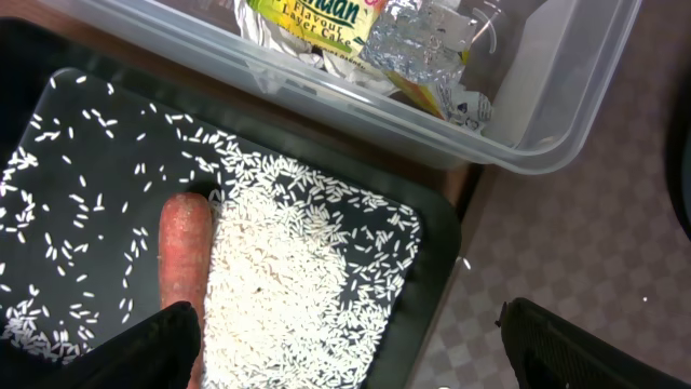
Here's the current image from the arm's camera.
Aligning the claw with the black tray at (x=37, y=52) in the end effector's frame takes eighteen centimetres left and six centimetres up.
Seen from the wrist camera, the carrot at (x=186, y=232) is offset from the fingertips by nine centimetres left.
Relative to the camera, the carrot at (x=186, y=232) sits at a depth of nineteen centimetres.
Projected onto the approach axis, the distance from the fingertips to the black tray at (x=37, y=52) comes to fifteen centimetres.
